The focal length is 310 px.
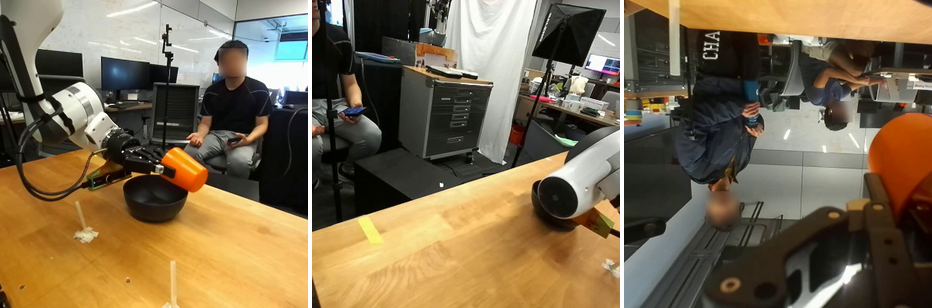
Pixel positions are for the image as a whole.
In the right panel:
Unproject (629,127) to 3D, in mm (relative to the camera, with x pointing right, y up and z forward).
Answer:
(-1210, 217, 2802)

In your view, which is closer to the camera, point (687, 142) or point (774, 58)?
point (687, 142)

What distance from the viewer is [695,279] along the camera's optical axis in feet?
11.866

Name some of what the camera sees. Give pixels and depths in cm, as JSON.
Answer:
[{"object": "cup", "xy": [916, 145], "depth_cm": 13.5}]

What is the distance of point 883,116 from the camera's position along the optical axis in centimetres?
473.3

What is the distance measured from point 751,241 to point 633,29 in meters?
3.448

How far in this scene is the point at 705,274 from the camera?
3721mm

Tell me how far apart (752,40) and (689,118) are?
19.86 inches

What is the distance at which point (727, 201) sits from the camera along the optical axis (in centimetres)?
185.9

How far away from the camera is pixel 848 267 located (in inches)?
4.90

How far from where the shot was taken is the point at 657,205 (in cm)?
325.3

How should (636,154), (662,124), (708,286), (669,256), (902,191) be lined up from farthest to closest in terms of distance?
(669,256) → (662,124) → (636,154) → (902,191) → (708,286)

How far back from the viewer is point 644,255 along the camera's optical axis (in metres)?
3.140

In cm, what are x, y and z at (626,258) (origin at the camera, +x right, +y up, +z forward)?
(-114.8, -80.2, 260.4)

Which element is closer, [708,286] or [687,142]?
[708,286]

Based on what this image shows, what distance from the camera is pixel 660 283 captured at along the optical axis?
136.90 inches

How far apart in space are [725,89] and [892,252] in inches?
63.11

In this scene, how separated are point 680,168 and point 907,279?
3805mm
